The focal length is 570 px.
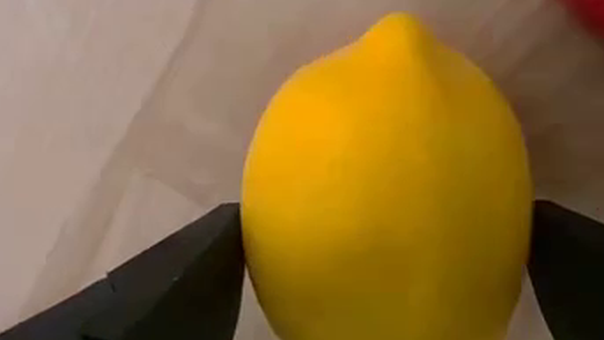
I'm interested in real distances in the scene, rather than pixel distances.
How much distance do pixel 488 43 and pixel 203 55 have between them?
0.063 m

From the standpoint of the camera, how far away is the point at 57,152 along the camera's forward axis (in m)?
0.149

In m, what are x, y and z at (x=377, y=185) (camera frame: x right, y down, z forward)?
(0.011, 0.002, 0.084)

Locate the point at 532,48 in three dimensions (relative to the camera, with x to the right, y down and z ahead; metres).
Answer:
(0.047, -0.025, 0.114)

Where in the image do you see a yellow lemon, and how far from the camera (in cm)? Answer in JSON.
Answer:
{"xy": [388, 210], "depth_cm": 8.4}

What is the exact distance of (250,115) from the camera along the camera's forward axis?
0.437 ft

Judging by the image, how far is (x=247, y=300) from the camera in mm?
153

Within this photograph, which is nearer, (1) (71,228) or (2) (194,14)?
(2) (194,14)

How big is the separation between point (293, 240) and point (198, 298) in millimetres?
17

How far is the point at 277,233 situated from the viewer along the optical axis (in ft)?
0.302

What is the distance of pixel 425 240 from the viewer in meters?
0.085

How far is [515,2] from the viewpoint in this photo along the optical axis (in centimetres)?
11.1

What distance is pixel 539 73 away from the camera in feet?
0.377

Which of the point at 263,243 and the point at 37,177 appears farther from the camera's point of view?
the point at 37,177

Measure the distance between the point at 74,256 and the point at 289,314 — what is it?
0.088 metres

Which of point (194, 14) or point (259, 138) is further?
point (194, 14)

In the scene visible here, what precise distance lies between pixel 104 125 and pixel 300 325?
77mm

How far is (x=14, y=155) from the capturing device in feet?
0.501
